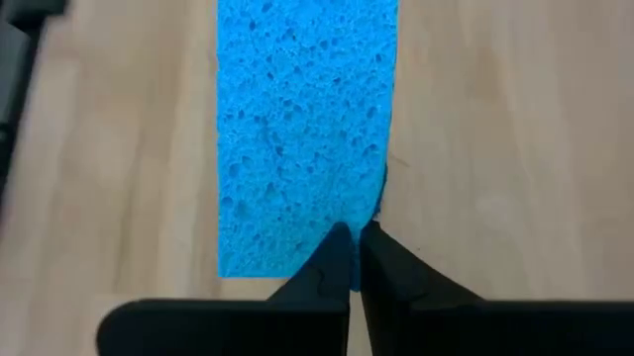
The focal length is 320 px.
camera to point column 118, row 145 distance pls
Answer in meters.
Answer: Approximately 0.221 m.
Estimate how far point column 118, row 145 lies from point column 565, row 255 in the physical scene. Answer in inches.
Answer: approx 10.7 in
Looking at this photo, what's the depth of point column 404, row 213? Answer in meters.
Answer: Roughly 0.169 m from the viewpoint.
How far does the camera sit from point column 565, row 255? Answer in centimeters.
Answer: Looks like 14.8 cm.
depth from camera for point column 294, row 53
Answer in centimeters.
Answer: I'd estimate 10.4 cm.
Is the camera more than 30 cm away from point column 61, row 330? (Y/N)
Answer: N.
